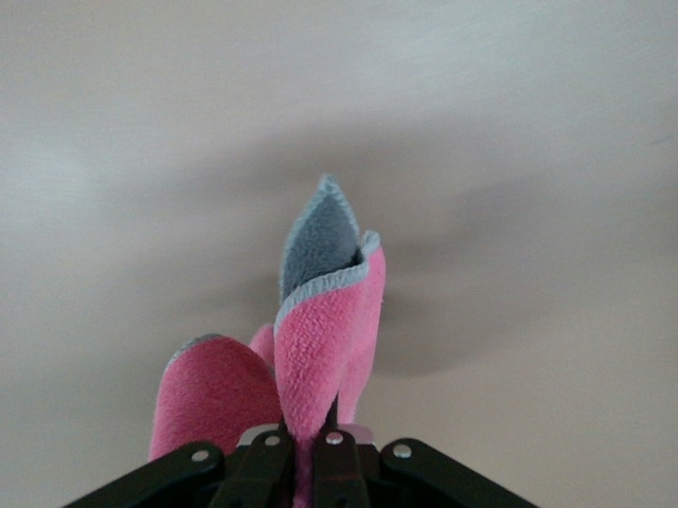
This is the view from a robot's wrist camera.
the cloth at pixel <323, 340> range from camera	12.9 cm.
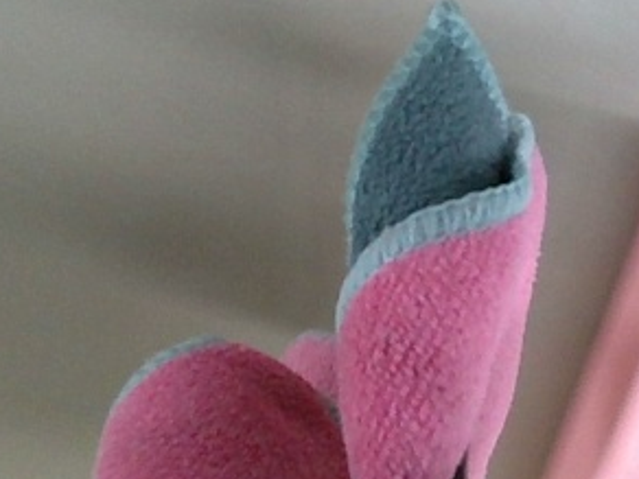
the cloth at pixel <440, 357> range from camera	13.5 cm.
